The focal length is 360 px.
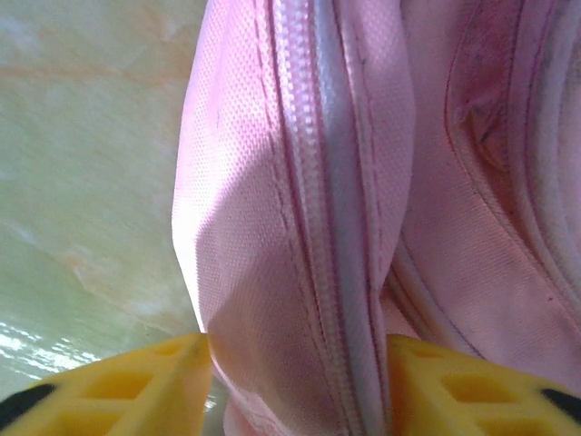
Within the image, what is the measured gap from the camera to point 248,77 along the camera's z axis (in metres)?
0.069

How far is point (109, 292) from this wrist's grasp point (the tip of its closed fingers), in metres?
0.056

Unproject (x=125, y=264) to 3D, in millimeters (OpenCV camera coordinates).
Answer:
(-49, 14, 105)

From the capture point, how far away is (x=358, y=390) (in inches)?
2.96

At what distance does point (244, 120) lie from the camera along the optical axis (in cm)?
7.1

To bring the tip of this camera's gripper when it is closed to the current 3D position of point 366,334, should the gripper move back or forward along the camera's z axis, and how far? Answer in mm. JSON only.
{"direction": "back", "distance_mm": 21}

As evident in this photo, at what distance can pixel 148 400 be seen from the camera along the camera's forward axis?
6.1 cm

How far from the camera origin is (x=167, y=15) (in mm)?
96

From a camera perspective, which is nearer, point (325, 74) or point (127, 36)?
point (325, 74)

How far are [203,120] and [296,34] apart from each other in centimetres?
3.1

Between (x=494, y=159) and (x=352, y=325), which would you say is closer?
(x=352, y=325)

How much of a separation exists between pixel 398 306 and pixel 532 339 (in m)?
0.059

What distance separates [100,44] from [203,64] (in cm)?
2.9

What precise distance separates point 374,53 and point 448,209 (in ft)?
0.255

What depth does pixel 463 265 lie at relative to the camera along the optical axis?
0.131 m

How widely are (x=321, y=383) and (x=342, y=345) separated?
1.1cm

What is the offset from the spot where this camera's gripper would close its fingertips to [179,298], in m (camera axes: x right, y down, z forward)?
(-0.037, -0.004, 0.020)

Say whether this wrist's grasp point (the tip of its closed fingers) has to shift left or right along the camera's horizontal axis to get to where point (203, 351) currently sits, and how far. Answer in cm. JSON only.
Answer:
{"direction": "left", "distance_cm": 2.2}

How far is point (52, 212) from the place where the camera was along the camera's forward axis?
0.093 metres

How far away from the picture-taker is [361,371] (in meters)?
0.074

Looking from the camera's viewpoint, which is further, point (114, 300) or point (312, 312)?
point (114, 300)

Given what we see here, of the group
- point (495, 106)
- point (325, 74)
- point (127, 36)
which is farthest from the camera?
point (495, 106)

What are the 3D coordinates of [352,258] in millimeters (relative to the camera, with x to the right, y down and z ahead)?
(12, 8, 72)

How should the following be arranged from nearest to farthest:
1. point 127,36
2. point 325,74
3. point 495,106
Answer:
point 325,74 < point 127,36 < point 495,106

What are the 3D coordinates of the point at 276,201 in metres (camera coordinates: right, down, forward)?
(-0.003, -0.003, 0.071)

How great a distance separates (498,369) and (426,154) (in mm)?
74

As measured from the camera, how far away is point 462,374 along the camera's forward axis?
7.0 cm
